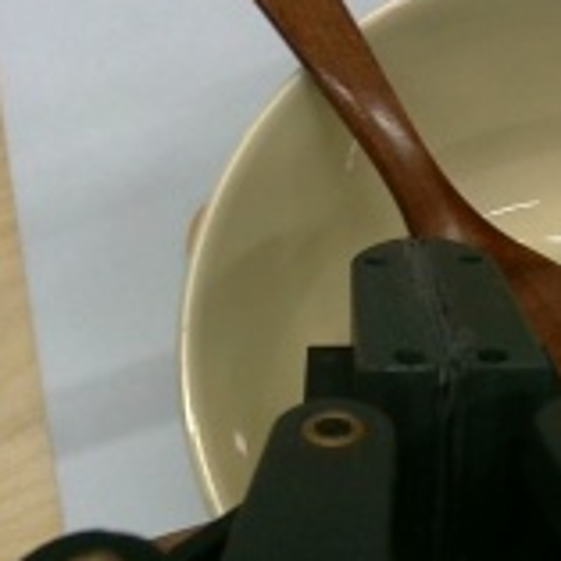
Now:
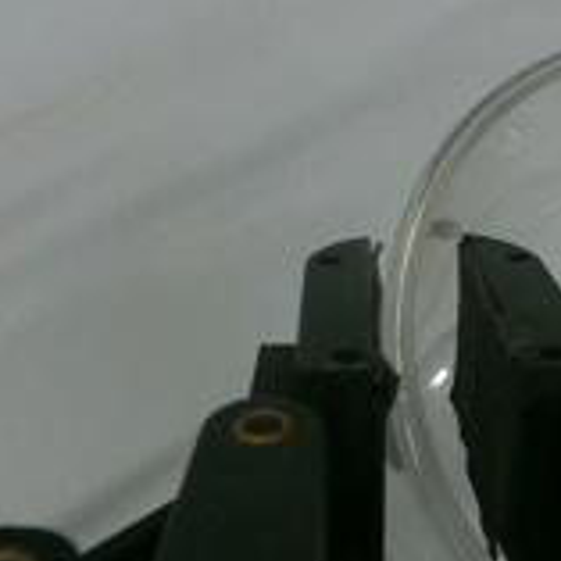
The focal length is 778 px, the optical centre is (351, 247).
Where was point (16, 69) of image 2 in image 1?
out of view
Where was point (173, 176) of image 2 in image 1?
out of view
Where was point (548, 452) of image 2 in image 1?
on the gripper
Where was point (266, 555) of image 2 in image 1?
on the gripper
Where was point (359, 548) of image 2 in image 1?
on the gripper
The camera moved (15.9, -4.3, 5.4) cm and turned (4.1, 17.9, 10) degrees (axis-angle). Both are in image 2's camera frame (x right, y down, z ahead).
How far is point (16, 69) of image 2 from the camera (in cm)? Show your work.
Same point in image 1: out of view, so can't triangulate
Depth by eye ≈ 17.9 cm
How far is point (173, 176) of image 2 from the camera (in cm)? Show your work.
Same point in image 1: out of view, so can't triangulate
Depth by eye ≈ 17.1 cm
